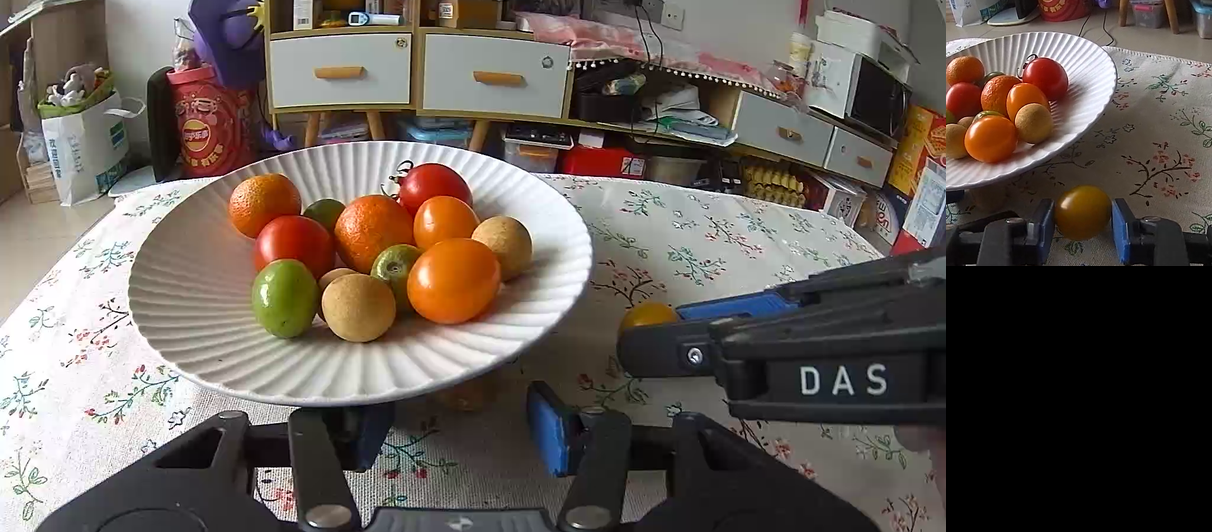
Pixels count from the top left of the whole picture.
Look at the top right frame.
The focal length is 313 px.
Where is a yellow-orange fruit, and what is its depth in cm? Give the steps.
Position in the image: (1083, 212)
Opposite edges: (1082, 185), (1082, 240)
Size in pixels = 240 - 185 = 55 px
Actual size ≈ 2.6 cm
Depth = focal length × actual size / size in pixels = 313 × 2.6 / 55 = 14.8 cm
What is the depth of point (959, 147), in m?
0.207
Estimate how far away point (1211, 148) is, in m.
0.217
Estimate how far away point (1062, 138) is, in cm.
18.8
